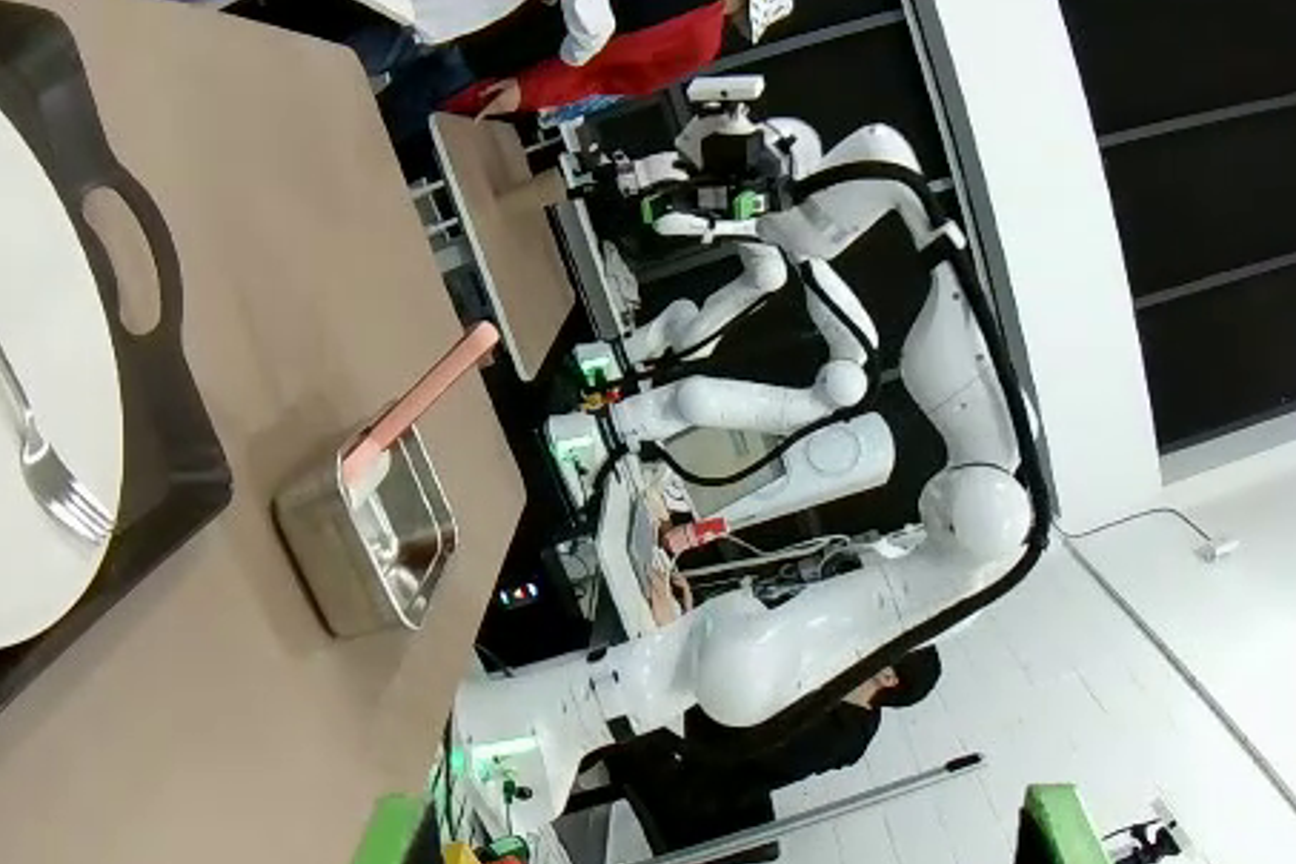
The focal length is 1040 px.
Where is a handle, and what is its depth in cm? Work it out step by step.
Pixel: (482, 336)
Edges: (341, 479), (493, 327)
Apparent span = √((493 - 341)² + (479 - 327)²) = 215 px
Actual span ≈ 13.6 cm
Depth = focal length × actual span / apparent span = 1040 × 13.6 / 215 = 65.8 cm
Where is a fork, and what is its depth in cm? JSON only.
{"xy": [50, 479], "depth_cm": 37.2}
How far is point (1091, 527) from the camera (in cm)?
505.3
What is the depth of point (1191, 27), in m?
4.32
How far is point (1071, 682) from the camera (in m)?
4.01
